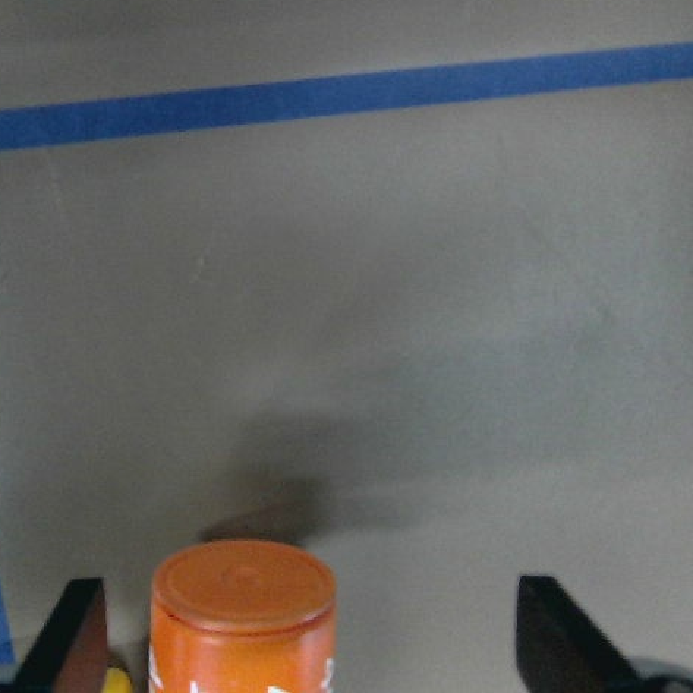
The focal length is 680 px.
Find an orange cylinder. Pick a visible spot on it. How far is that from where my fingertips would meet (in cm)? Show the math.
Where the fingertips would meet: pixel (315, 587), depth ~ 16.0 cm
Orange cylinder: pixel (241, 605), depth ~ 16.3 cm
Ahead = object depth - fingertip depth = 16.3 - 16.0 = 0.3 cm
Right of the fingertips ~ -1.8 cm
Down from the fingertips ~ 0.5 cm
Total distance = sqrt(ahead**2 + right**2 + down**2) = sqrt(0.3**2 + (-1.8)**2 + 0.5**2) = 1.9 cm
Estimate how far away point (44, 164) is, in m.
0.174
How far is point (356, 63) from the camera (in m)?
0.181
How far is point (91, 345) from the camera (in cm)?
18.2
